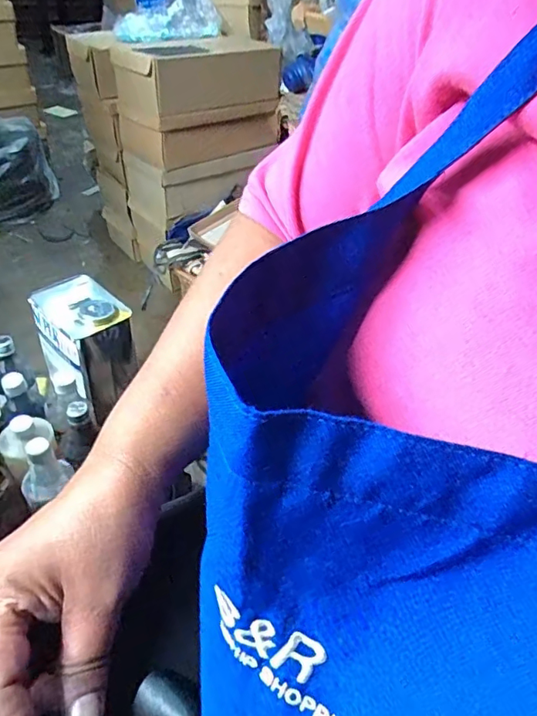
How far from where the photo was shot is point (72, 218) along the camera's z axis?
148.9 cm

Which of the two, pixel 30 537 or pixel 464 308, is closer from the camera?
pixel 464 308

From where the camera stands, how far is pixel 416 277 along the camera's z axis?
0.173 meters

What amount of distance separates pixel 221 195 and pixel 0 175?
2.225 ft

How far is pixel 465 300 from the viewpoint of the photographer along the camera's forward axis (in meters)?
0.159

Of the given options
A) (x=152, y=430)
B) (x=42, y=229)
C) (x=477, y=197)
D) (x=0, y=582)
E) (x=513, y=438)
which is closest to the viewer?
(x=513, y=438)

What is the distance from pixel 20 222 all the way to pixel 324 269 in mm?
1489

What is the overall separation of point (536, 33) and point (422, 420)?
112 mm

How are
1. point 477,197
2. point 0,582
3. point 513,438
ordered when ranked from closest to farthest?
point 513,438
point 477,197
point 0,582

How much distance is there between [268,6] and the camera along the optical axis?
108.8 centimetres

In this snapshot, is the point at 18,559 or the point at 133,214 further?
the point at 133,214

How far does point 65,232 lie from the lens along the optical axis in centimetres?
143.1

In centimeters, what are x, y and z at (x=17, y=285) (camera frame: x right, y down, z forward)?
(-62.3, -18.0, 126.3)

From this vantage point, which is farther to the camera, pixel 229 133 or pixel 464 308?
pixel 229 133

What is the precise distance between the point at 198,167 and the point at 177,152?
62 millimetres

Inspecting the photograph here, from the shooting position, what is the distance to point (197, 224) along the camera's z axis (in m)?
1.123

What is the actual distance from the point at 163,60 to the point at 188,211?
292 mm

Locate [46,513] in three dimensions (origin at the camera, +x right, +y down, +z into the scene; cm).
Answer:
(-10.9, 7.6, 25.3)

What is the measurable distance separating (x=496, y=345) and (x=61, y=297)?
0.791 meters

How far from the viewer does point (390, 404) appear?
0.169 metres

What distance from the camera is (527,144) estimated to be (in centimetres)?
16.3

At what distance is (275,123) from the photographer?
114.7 centimetres

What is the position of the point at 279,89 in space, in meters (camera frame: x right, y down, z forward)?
(0.024, -0.591, 1.119)
